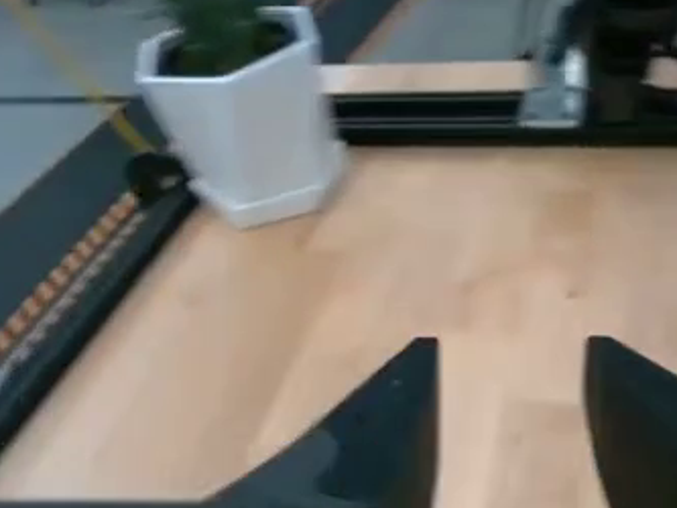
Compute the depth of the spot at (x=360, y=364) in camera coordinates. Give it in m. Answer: Approx. 0.425 metres.
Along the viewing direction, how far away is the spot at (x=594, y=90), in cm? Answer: Approx. 54.0 centimetres.
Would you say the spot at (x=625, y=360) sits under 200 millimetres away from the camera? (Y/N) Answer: Y.
